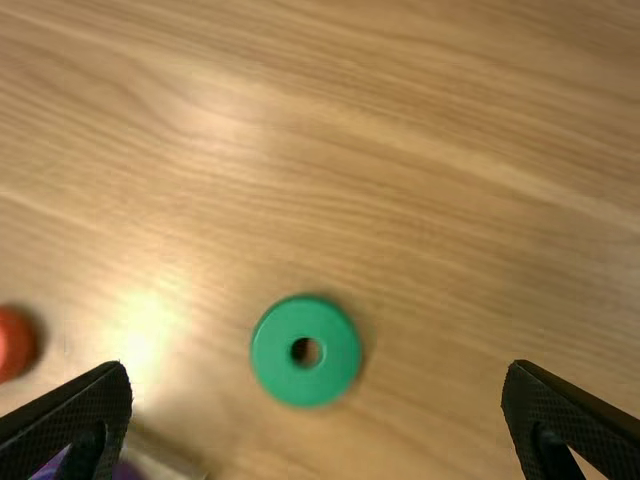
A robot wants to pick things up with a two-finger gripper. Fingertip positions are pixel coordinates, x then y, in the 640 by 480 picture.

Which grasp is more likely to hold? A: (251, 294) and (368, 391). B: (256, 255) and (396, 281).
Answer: A

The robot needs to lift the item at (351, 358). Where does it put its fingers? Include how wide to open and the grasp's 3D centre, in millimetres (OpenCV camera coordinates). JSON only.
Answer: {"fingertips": [[237, 328], [376, 365]], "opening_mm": 79, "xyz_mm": [-4, 58, 213]}

